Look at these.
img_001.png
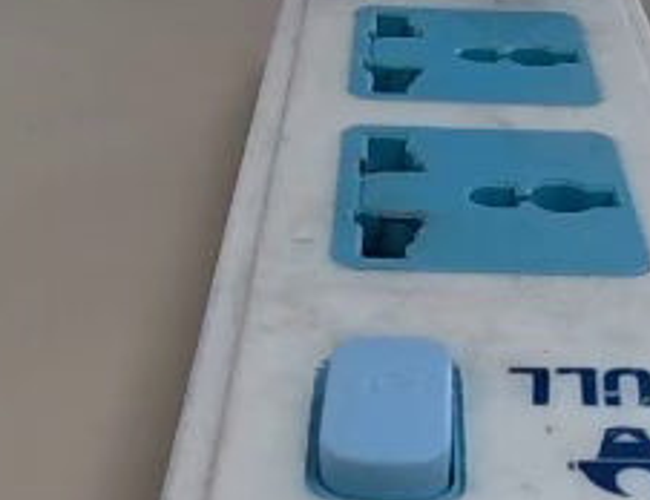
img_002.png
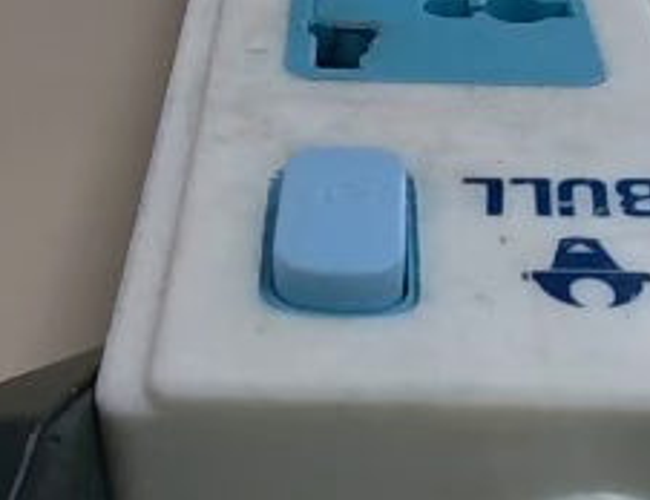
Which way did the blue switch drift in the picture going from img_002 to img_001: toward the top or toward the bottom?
Toward the bottom

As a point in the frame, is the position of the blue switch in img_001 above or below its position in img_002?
Below

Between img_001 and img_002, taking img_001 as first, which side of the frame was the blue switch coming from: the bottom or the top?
The bottom

